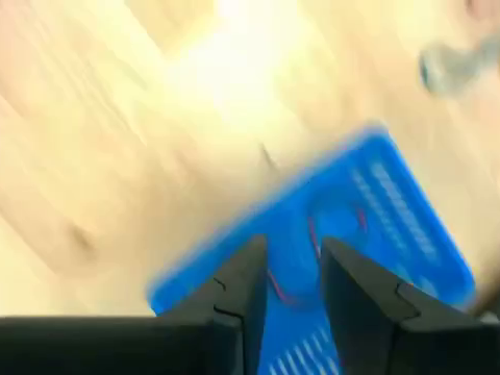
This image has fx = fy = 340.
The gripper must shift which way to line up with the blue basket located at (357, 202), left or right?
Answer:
right
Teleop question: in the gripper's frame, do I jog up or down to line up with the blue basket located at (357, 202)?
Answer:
Down.
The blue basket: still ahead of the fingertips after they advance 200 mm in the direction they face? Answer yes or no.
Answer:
No.
